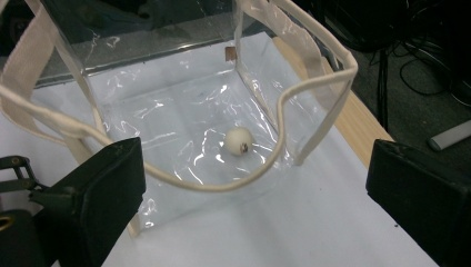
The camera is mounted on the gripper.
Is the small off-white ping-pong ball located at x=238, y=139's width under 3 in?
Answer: Yes
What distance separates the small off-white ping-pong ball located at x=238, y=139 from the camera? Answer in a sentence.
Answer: The distance between the lens and the small off-white ping-pong ball located at x=238, y=139 is 13.6 in.
